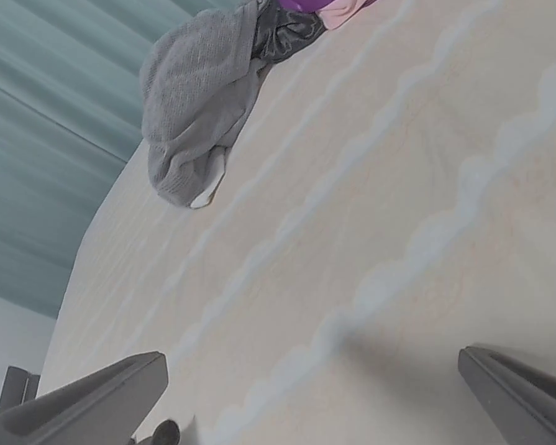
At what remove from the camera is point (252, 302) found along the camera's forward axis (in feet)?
0.614

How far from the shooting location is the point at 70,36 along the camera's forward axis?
114.5 cm

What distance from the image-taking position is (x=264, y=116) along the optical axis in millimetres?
303

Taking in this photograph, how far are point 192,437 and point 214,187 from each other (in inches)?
8.31

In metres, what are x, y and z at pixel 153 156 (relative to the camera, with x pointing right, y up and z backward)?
(-0.133, 0.068, -0.327)

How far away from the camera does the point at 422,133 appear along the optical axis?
0.140 m

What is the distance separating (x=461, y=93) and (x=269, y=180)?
0.144m

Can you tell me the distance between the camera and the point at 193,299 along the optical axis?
247 millimetres

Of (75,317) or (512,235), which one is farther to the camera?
(75,317)

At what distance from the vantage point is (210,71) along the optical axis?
1.064ft

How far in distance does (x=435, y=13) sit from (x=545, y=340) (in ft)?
0.644

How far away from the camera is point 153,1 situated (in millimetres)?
1143

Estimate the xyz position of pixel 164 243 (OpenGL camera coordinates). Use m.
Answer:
(-0.130, -0.025, -0.362)

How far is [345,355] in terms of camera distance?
0.410 ft

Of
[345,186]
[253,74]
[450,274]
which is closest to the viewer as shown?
[450,274]

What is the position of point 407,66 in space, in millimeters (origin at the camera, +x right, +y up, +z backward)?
(76, 91, -167)

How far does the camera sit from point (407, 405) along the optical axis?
96mm

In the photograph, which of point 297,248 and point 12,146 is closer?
point 297,248

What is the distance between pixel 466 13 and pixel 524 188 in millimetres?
124

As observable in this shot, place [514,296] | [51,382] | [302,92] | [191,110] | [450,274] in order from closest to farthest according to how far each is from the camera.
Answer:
[514,296], [450,274], [302,92], [191,110], [51,382]

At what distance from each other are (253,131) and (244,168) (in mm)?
47

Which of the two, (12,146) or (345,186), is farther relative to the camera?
(12,146)

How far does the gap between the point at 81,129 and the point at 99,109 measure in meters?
0.152
